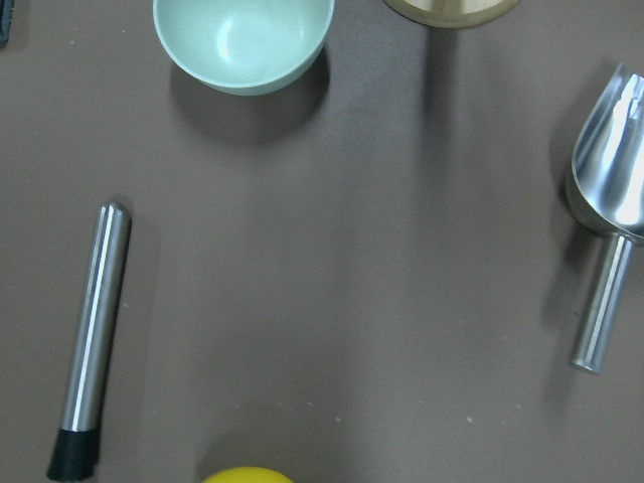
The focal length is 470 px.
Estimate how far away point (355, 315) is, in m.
0.36
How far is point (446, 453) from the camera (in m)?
0.34
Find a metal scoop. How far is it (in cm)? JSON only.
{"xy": [605, 186], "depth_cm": 33.0}
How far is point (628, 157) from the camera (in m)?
0.34
